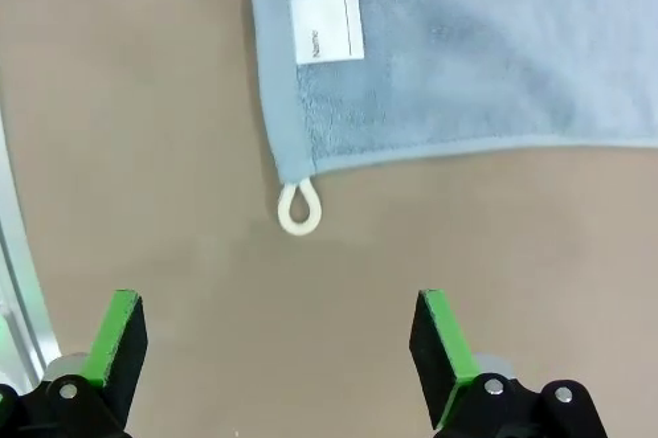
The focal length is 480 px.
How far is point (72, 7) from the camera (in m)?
0.213
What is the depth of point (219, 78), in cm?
22.7
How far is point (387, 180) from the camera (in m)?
0.245
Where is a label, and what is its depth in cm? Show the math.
Position in the image: (327, 27)
Edges: (292, 31), (361, 24)
Size in pixels = √((361 − 292)² + (31 − 24)²) = 69 px
Physical size ≈ 3.4 cm
Depth = focal length × physical size / size in pixels = 480 × 3.4 / 69 = 23.7 cm
